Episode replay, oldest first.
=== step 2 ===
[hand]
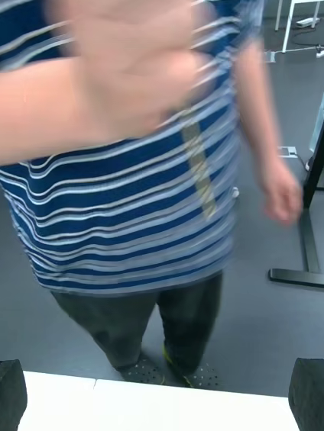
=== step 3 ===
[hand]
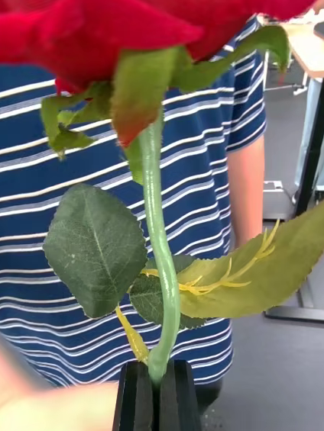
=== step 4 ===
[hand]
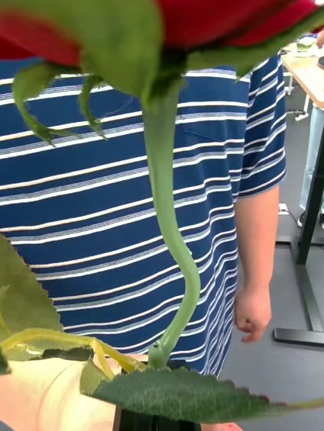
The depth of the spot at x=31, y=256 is 30 centimetres.
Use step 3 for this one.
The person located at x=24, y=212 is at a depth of 26 centimetres.
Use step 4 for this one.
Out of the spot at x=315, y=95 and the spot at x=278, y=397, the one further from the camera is the spot at x=278, y=397.
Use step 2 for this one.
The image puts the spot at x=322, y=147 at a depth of 141 centimetres.
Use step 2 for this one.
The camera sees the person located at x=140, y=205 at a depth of 39 centimetres.
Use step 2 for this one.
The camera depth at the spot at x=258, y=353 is 117 centimetres.
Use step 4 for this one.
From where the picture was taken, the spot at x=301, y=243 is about 165 centimetres away.
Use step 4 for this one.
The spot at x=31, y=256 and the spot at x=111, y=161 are 13 centimetres apart.
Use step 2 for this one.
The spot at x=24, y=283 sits 146 centimetres from the camera.
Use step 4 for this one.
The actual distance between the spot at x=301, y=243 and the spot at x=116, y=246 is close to 156 centimetres.
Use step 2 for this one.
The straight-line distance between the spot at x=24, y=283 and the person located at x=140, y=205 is 131 centimetres.
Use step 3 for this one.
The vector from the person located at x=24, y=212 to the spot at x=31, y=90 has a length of 10 centimetres.
